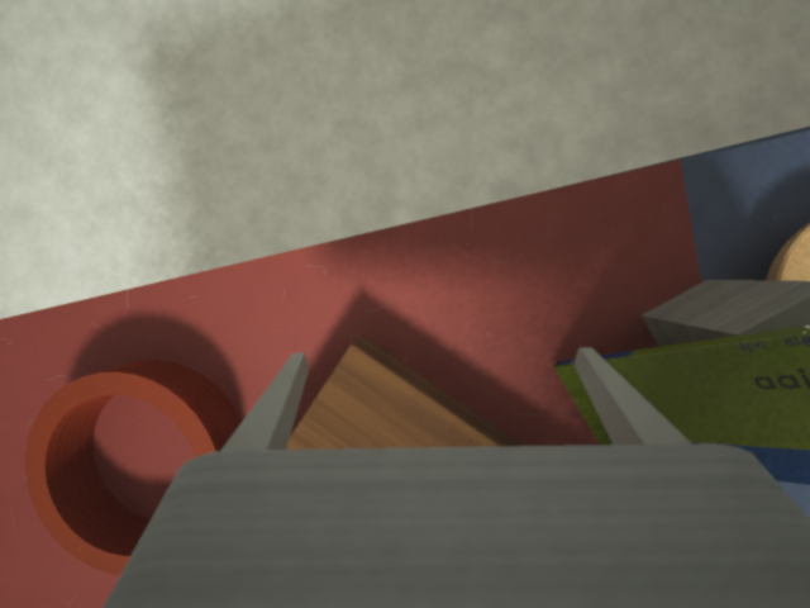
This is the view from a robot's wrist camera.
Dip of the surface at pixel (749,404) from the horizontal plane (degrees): 53
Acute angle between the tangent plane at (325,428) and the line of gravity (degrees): 90
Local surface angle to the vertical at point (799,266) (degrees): 90
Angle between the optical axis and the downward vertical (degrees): 7
